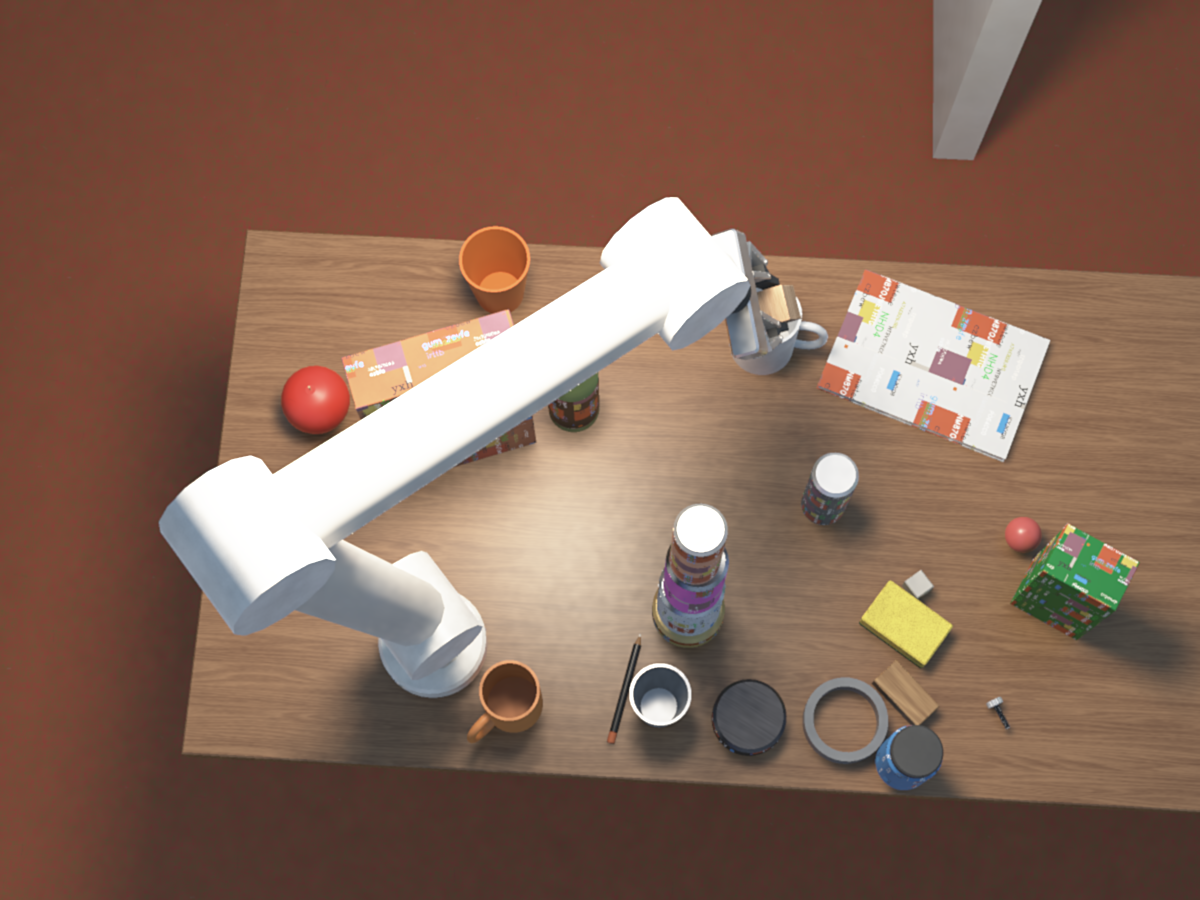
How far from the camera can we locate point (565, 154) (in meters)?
3.145

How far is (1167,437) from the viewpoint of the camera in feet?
7.152

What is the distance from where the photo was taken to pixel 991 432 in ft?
7.120

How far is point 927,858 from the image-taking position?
279.0cm

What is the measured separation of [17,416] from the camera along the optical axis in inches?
118.63

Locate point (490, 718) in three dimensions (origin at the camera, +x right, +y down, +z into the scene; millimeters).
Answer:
(-123, 301, 2008)

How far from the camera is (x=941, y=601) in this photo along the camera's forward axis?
2.123 metres

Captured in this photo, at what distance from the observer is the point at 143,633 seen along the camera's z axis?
2.904 meters

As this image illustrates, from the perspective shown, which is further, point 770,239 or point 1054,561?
point 770,239

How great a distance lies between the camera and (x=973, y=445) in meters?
2.166

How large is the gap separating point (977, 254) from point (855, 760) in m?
1.297

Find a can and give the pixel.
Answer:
(829, 488)

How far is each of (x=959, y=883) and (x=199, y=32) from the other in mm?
1965

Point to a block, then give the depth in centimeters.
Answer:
(918, 585), 210.4 centimeters

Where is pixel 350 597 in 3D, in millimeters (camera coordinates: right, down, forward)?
(-220, 130, 1578)

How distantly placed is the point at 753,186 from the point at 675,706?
129.8 centimetres

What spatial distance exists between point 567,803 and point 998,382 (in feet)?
3.435

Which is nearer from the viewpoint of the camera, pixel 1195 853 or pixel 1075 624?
pixel 1075 624

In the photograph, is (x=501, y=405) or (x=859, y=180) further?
(x=859, y=180)
